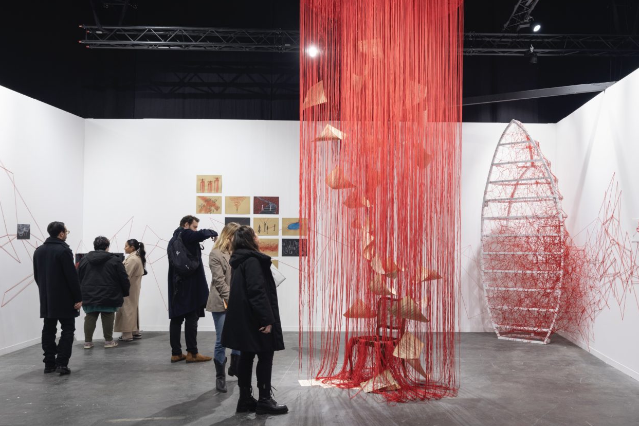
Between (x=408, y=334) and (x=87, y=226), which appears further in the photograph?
(x=87, y=226)

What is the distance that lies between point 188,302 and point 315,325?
6.13 feet

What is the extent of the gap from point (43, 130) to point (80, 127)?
0.79 m

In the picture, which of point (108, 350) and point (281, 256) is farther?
point (281, 256)

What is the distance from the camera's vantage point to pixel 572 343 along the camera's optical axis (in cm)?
596

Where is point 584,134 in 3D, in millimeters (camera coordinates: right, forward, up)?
(2802, 5754, 827)

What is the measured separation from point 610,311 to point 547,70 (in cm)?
373

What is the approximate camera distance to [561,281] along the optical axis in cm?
581

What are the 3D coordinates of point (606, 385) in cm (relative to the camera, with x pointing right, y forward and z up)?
(226, 428, -135)

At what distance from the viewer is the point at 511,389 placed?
4099 millimetres

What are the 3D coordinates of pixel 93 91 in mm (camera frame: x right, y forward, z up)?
(-3008, 7312, 1610)

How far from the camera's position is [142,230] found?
22.1ft

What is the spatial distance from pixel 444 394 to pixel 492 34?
467 centimetres

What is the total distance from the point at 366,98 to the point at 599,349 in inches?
139

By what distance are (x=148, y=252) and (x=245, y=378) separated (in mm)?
3663

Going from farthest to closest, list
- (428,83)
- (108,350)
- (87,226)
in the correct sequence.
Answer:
(87,226) → (108,350) → (428,83)

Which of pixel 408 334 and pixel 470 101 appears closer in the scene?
pixel 408 334

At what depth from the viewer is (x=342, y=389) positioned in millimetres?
4072

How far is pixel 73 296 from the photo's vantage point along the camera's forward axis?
14.7ft

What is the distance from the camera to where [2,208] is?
533 centimetres

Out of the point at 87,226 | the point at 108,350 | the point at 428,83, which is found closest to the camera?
the point at 428,83

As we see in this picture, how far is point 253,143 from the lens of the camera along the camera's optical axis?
6.82m

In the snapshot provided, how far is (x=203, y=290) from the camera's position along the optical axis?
191 inches
